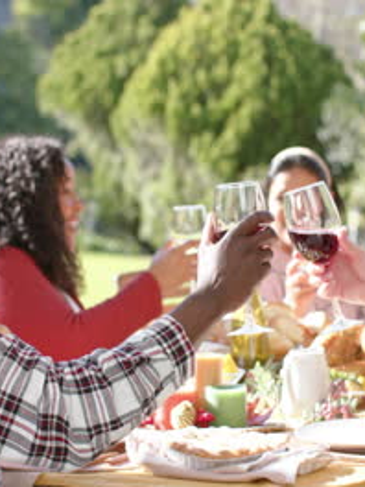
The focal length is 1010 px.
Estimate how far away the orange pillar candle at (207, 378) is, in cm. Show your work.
Opposite edges: (203, 352), (203, 404)
Physical size ≈ 13.6 cm
Size in the image = 404 - 352 = 52 px
Depth = focal length * physical size / size in the image = 1010 * 13.6 / 52 = 264.2 cm
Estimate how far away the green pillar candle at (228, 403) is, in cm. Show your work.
Opposite edges: (204, 399), (247, 399)
Physical size ≈ 11.0 cm
Size in the image = 247 - 204 = 43 px
Depth = focal length * physical size / size in the image = 1010 * 11.0 / 43 = 258.4 cm
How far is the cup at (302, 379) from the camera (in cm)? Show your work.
Opposite edges: (305, 347), (305, 420)
Physical size ≈ 19.3 cm
Size in the image = 420 - 347 = 73 px
Depth = focal length * physical size / size in the image = 1010 * 19.3 / 73 = 267.0 cm
